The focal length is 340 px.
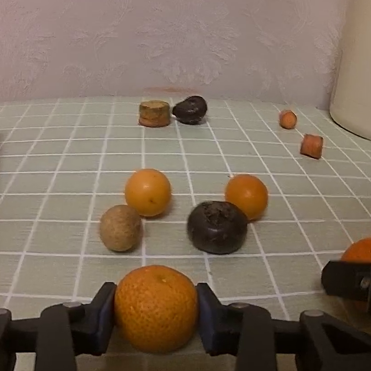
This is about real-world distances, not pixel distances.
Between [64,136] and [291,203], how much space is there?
234mm

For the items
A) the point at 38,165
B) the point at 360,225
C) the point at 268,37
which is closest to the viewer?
the point at 360,225

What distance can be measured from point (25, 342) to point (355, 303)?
17.4 centimetres

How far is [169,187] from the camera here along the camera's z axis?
9.06 inches

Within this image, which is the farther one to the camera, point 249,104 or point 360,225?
point 249,104

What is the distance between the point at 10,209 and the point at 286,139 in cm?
29.6

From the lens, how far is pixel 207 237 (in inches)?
7.94

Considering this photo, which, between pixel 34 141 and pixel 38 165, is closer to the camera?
pixel 38 165

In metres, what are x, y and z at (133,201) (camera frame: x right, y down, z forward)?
(-0.034, 0.010, 0.222)

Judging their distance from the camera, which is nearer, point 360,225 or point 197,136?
point 360,225

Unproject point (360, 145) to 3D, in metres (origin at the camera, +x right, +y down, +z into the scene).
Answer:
(0.225, -0.054, 0.396)

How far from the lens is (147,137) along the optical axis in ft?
1.15

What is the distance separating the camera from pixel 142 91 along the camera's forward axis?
1.585ft

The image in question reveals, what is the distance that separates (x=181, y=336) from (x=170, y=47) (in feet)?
1.38

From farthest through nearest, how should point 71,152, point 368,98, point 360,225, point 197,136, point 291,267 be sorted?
point 368,98 > point 197,136 > point 71,152 > point 360,225 > point 291,267

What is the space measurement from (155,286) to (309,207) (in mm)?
176

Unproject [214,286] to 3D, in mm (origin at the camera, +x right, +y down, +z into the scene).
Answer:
(17, 56, 186)

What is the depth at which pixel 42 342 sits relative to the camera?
0.238 feet

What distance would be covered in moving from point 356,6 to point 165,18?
26.5 cm

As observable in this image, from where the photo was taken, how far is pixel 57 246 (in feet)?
0.66

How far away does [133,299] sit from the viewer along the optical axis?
12.5 cm

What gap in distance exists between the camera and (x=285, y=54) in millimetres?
477

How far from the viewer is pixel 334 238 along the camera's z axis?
0.758ft
